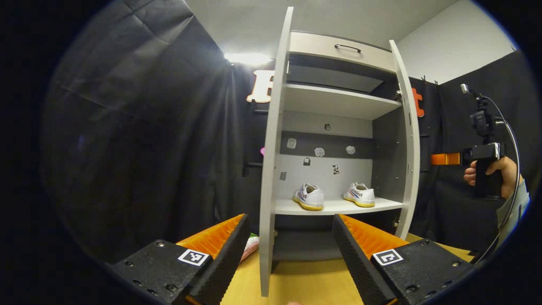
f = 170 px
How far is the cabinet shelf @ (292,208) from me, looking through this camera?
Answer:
It's roughly 48 cm from the lens.
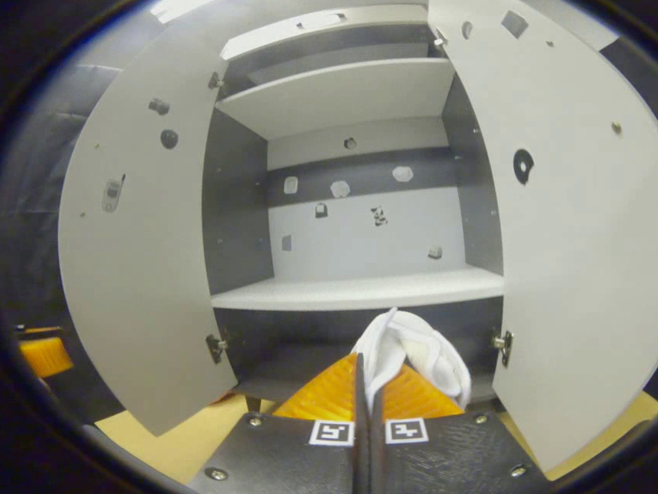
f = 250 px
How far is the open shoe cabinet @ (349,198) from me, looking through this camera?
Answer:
It's roughly 63 cm from the lens.
